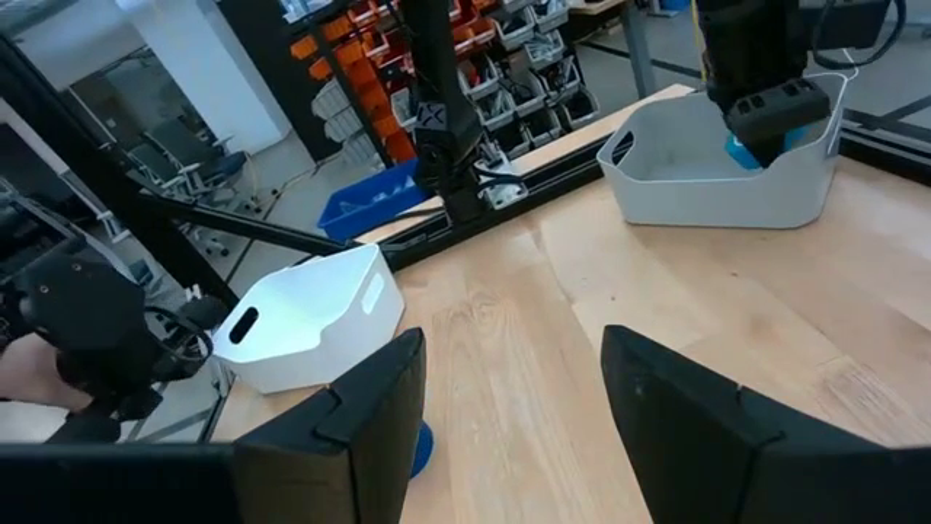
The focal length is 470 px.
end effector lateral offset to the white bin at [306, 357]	Left by 174 mm.
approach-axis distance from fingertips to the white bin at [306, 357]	317 mm.
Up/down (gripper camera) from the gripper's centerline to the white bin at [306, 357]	Down.
